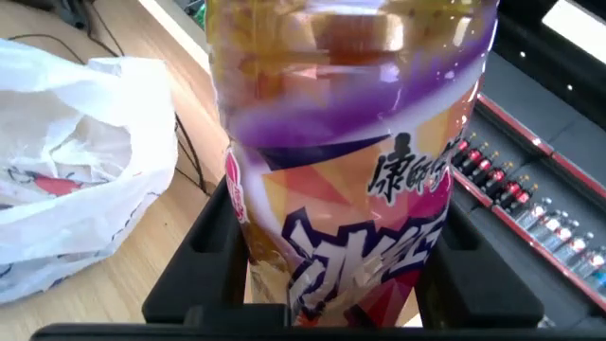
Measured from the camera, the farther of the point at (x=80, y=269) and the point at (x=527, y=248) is the point at (x=527, y=248).
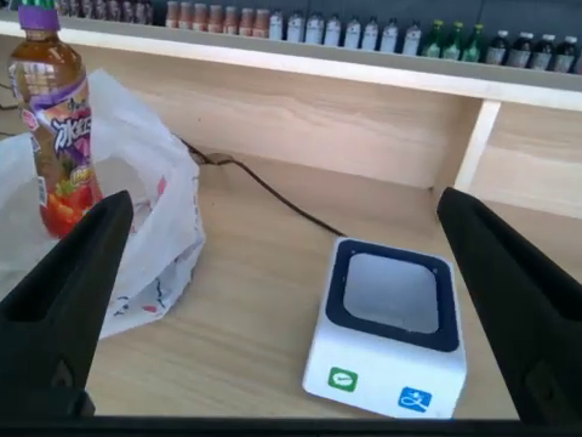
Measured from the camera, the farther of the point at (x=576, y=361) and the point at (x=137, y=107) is the point at (x=137, y=107).
